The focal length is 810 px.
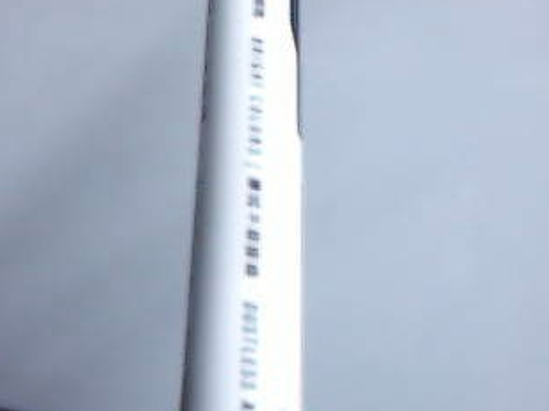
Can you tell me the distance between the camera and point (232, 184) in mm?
104

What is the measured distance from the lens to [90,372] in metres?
0.54

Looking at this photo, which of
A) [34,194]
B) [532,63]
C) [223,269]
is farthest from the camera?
[34,194]

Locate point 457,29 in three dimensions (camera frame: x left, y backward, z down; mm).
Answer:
(-77, -335, -74)

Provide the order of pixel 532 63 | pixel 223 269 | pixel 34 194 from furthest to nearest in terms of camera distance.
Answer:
pixel 34 194, pixel 532 63, pixel 223 269

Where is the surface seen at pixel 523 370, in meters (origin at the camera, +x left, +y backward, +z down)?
(-0.133, -0.430, 0.088)

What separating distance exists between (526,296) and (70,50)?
0.26m

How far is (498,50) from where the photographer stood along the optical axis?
33.5 cm

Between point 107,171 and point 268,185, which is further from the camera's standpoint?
point 107,171

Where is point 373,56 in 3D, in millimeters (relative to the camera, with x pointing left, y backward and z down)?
(-44, -354, -66)

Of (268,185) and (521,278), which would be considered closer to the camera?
(268,185)

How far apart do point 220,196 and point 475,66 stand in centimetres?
26.2

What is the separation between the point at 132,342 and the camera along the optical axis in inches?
20.15

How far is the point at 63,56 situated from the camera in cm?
40.8

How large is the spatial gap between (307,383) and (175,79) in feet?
0.67

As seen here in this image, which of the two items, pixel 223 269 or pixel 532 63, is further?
pixel 532 63

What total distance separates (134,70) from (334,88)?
0.10 m

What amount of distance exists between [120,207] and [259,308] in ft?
1.20

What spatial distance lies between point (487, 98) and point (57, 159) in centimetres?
23.5

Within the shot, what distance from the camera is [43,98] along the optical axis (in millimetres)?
429

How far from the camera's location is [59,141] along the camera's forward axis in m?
0.44

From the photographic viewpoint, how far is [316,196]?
408 mm

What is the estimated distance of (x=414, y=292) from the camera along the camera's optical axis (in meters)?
0.42
